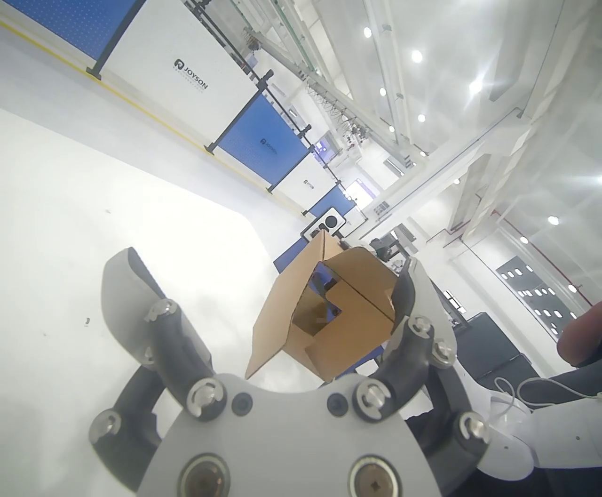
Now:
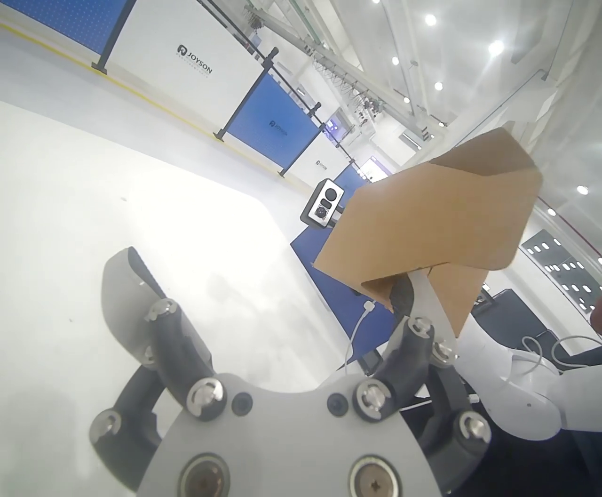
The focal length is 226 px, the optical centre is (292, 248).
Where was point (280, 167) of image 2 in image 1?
[268, 184]
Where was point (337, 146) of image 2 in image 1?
[325, 167]
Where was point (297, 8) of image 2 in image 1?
[293, 35]
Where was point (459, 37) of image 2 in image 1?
[442, 74]
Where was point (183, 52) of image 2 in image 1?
[180, 67]
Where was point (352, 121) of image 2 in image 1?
[340, 145]
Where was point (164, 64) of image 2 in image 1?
[160, 76]
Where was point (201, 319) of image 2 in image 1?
hidden
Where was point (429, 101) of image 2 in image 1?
[412, 131]
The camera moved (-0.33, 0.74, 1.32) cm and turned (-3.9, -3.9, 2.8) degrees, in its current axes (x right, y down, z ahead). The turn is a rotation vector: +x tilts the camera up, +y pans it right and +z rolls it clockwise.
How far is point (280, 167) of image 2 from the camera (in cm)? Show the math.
Match in image 1: (268, 184)
Lens distortion: small
Corrected for the turn = (268, 184) rotated by (3.9, 3.9, -2.8) degrees = (280, 168)
Disparity in y = 168 - 167 = 1 px, too small to triangulate
Depth by eye ~ 410.3 cm
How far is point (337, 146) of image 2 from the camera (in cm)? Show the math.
Match in image 1: (325, 167)
Lens distortion: small
Corrected for the turn = (325, 167) rotated by (3.9, 3.9, -2.8) degrees = (337, 146)
Disparity in x = 337 - 337 = 0 px, too small to triangulate
Depth by eye ~ 428.9 cm
